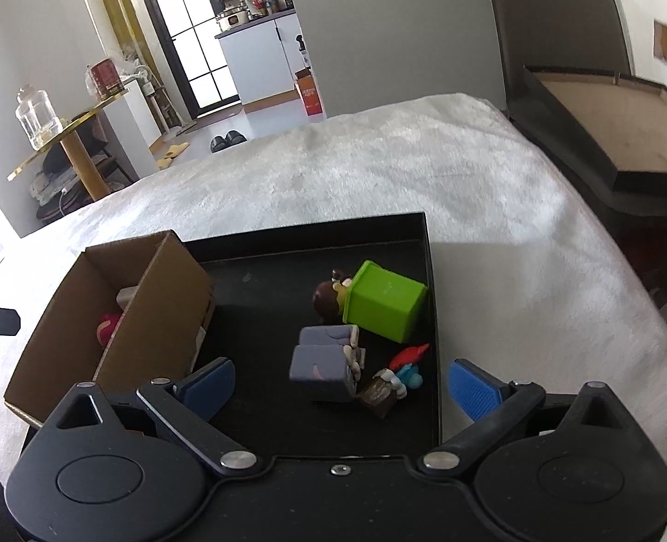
depth at point [572, 332] (centimeters) = 21.6
point [575, 268] z-depth (centimeters) = 25.4
estimated 3D distance, point [592, 191] to point [153, 99] (centimeters) = 343.3
